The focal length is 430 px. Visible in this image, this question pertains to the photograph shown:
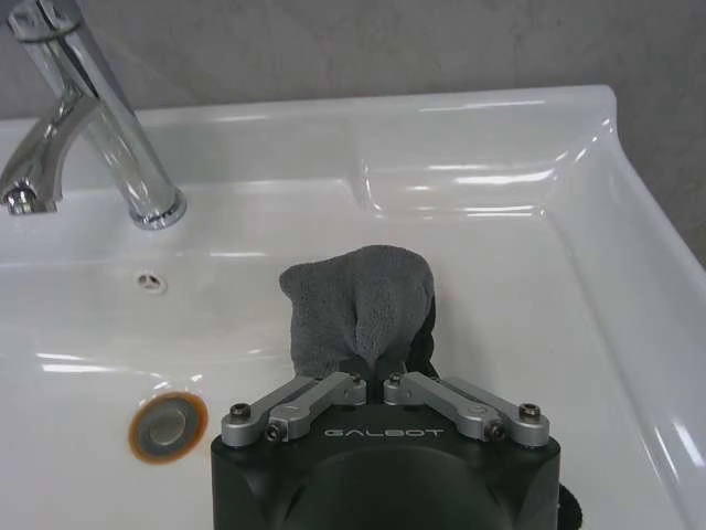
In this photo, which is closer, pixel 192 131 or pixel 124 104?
pixel 124 104

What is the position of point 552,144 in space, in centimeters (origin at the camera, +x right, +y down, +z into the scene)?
(17.6, -10.8, 36.8)

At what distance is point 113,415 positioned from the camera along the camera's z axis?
0.405 meters

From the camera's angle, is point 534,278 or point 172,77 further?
point 172,77

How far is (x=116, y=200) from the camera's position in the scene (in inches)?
16.43

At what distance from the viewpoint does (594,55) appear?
1.170 feet

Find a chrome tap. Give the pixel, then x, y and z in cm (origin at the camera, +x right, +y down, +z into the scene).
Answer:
[105,126], at (-17.9, -10.5, 31.3)

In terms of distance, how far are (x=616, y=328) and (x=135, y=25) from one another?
42.6 cm

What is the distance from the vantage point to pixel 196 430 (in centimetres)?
39.4

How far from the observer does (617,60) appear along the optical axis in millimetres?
360

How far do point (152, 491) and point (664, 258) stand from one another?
432 millimetres

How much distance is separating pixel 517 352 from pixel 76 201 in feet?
1.396

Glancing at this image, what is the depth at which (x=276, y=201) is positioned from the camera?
1.324 ft

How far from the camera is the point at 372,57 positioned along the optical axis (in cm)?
35.9

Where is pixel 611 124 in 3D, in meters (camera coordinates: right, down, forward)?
(0.220, -0.121, 0.354)

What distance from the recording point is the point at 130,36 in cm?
34.7

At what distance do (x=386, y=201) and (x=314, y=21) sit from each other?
0.157m

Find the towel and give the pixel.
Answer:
[359,304]

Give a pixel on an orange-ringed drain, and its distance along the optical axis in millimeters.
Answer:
(169, 424), 400 millimeters
